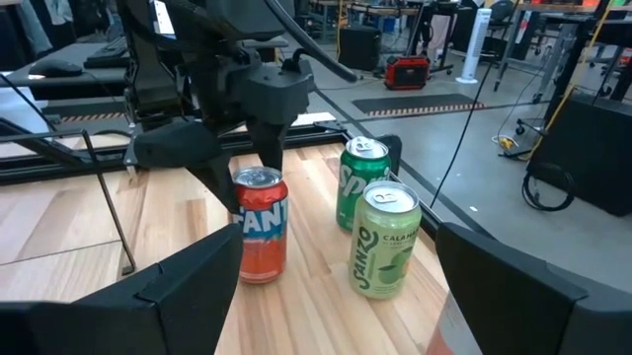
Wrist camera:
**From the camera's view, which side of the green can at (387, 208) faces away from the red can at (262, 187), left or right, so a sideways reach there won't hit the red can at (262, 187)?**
Right.

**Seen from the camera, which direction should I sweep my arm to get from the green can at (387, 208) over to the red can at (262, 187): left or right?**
Left.

